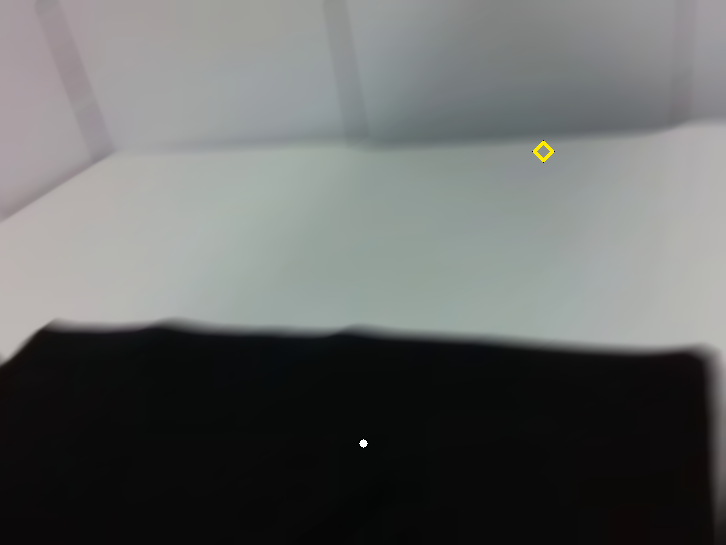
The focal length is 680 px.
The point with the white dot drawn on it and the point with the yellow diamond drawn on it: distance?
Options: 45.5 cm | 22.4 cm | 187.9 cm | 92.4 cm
45.5 cm
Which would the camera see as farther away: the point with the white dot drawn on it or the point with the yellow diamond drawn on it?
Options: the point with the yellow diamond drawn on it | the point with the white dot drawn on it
the point with the yellow diamond drawn on it
